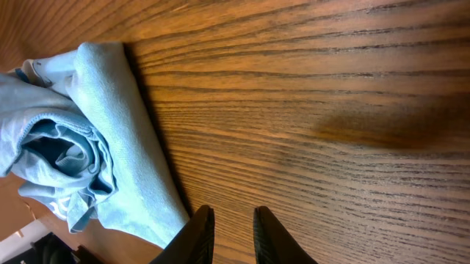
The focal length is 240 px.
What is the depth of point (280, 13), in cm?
10.0
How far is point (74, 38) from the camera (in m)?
0.206
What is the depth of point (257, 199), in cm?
14.9
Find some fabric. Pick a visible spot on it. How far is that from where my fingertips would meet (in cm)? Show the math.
Where the fingertips would meet: at (232, 218), depth ≈ 9.5 cm
Fabric: at (81, 147), depth ≈ 20.4 cm
Forward = object depth − fingertip depth = 20.4 − 9.5 = 10.9 cm
Right of the fingertips ≈ -13.1 cm
Down from the fingertips ≈ -2.1 cm
Straight-line distance = √(forward² + right² + down²) = √(10.9² + (-13.1)² + (-2.1)²) = 17.2 cm
